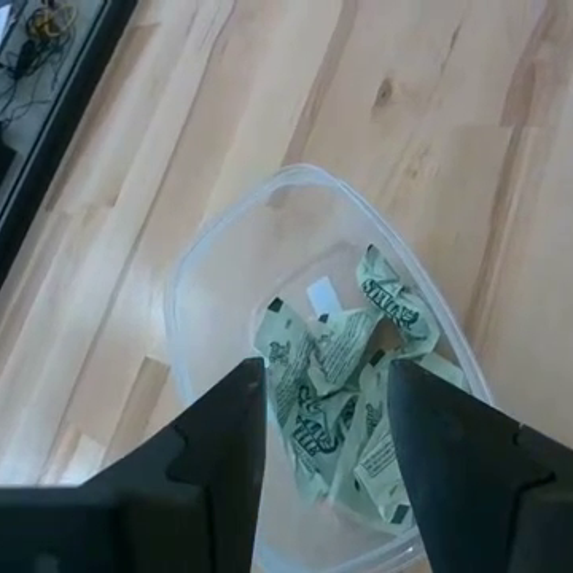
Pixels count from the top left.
how far forward along the gripper's pointing direction is the small bin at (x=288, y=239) relative to the finger tips

6.0 inches

